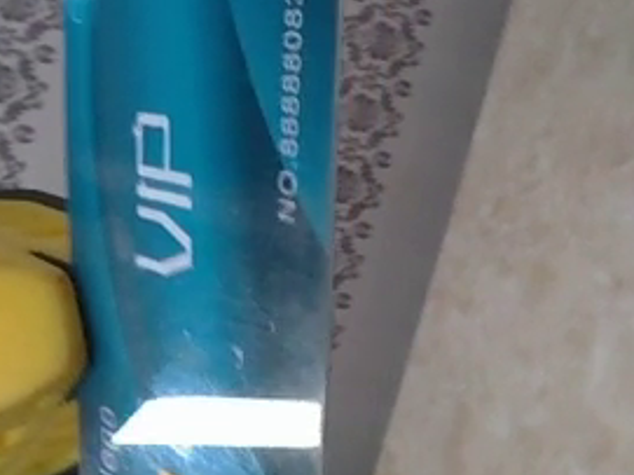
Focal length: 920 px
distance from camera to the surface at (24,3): 0.675 m
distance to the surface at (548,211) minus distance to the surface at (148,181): 0.423 m
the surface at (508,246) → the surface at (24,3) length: 0.384 m
